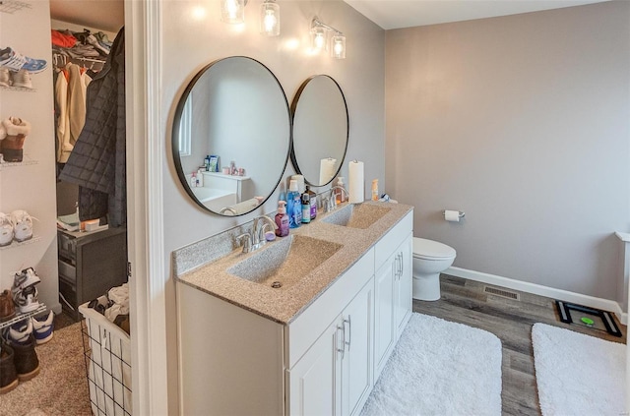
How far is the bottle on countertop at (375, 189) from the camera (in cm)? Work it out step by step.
Edges: (374, 179), (375, 200)
Physical size ≈ 17.5 cm
Apparent size = √((375 − 374)² + (200 − 179)²) = 21 px
Focal length ≈ 370 px
Depth = focal length × physical size / apparent size = 370 × 17.5 / 21 = 308.3 cm
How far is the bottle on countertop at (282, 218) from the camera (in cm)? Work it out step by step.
Edges: (279, 200), (283, 237)
Physical size ≈ 18.9 cm
Apparent size = √((283 − 279)² + (237 − 200)²) = 37 px
Depth = focal length × physical size / apparent size = 370 × 18.9 / 37 = 189.0 cm
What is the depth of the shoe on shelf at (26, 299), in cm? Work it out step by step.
Edges: (26, 287), (31, 311)
Physical size ≈ 15.2 cm
Apparent size = √((31 − 26)² + (311 − 287)²) = 25 px
Depth = focal length × physical size / apparent size = 370 × 15.2 / 25 = 225.0 cm
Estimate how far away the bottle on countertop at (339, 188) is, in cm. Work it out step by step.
Edges: (339, 176), (341, 203)
Physical size ≈ 19.2 cm
Apparent size = √((341 − 339)² + (203 − 176)²) = 27 px
Depth = focal length × physical size / apparent size = 370 × 19.2 / 27 = 263.1 cm
